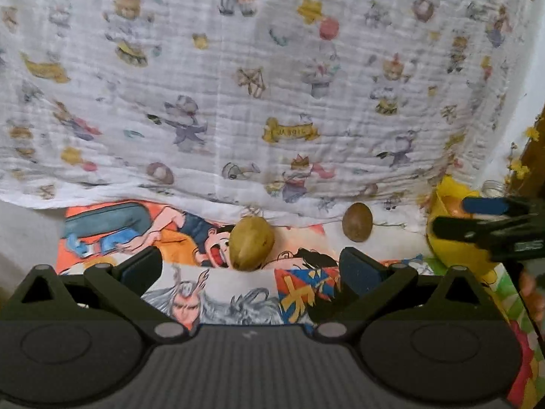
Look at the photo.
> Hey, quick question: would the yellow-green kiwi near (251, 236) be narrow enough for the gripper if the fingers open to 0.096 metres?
yes
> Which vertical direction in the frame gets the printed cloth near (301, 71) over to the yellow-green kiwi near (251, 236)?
down
